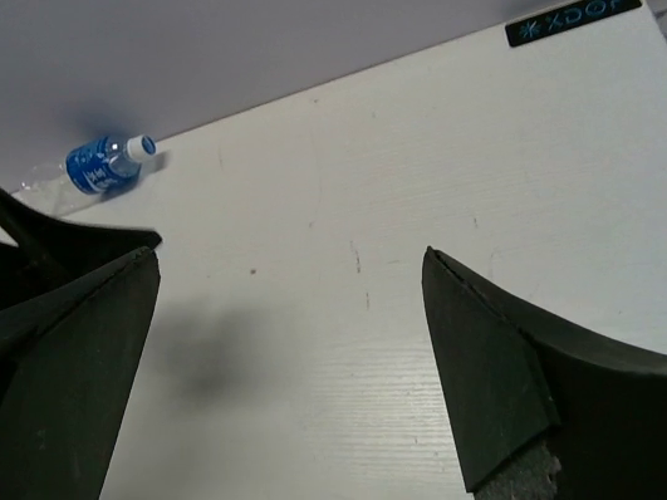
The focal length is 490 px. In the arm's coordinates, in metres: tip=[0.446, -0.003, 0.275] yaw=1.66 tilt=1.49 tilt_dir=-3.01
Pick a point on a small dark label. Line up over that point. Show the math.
Small dark label: at (618, 0)
Spot straight below the gripper: (474, 413)
Gap right in the picture ≈ 0.189 m
Gap up in the picture ≈ 0.327 m
Picture right, in the arm's axes = (cos(yaw), sin(yaw)) = (cos(1.66), sin(1.66)) = (-0.089, 0.996)
Picture up, in the arm's axes = (-sin(yaw), cos(yaw)) = (-0.996, -0.089)
Move = gap right × picture right + gap up × picture up = 0.189 × (-0.089, 0.996) + 0.327 × (-0.996, -0.089) = (-0.343, 0.159) m
Target = tip + move = (0.446, -0.003) + (-0.343, 0.159) = (0.103, 0.156) m
Distance to move = √((-0.343)² + 0.159²) = 0.378 m
Lined up before moving (within 0.02 m)? 0.378 ≥ 0.02, so no
